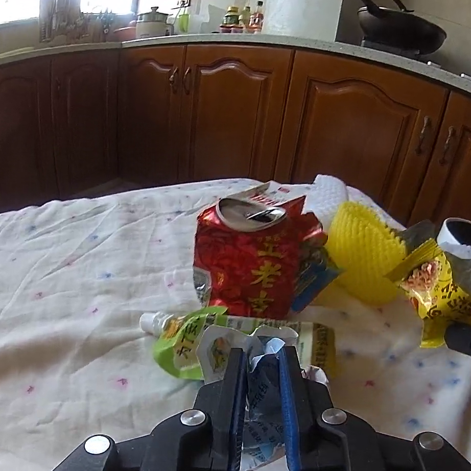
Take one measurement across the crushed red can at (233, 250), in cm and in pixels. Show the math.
Physical size ≈ 10.3 cm
Opposite edges: (194, 246), (306, 258)
Apparent size = √((306 - 194)² + (258 - 246)²) = 113 px
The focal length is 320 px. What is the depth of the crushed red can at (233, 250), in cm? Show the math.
Distance = focal length · physical size / apparent size = 320 · 10.3 / 113 = 29.2 cm
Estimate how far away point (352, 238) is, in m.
0.307
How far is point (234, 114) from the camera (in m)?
1.021
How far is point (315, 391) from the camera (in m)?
0.089
